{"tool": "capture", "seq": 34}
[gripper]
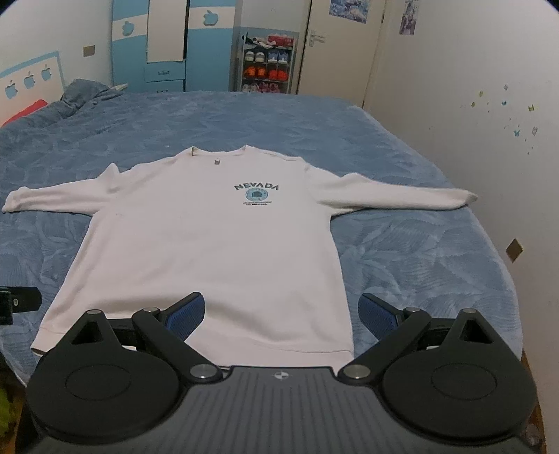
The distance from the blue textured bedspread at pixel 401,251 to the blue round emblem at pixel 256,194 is 297 mm.
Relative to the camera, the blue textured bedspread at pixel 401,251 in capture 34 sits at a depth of 445 mm.
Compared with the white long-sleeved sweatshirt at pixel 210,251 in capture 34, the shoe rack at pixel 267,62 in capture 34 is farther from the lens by 1721 mm.
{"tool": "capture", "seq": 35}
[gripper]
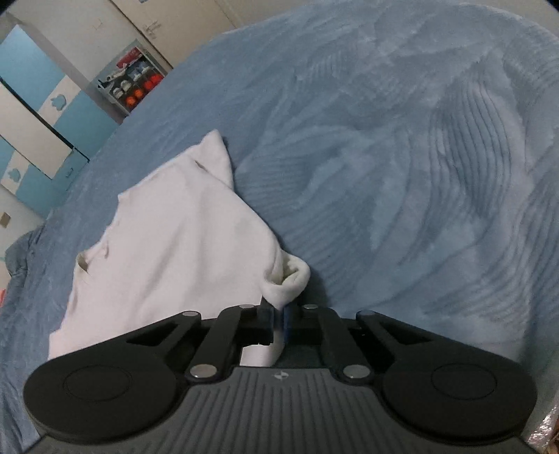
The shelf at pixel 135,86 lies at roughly 1797 mm from the camera.
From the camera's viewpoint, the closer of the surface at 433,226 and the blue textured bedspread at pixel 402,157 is the surface at 433,226.
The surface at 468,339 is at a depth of 104 mm.
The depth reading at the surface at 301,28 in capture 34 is 1987 mm.
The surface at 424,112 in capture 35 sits 178 mm from the camera.
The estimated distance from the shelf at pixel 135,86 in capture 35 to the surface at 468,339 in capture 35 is 2619 mm.
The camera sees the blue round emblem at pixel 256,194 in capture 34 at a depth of 511 mm.
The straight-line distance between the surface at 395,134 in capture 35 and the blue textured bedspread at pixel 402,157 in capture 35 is 28 mm.
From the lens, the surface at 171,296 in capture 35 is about 207 mm away.
